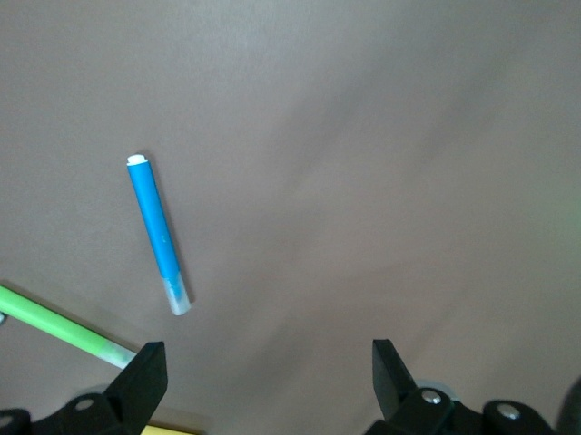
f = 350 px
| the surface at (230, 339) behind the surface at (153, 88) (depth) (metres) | 0.061 |
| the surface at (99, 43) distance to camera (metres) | 0.243 |
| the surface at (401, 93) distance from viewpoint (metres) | 0.285 |
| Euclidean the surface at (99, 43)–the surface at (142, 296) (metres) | 0.196 |
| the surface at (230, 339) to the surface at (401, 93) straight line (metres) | 0.258 |
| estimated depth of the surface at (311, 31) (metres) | 0.263 |
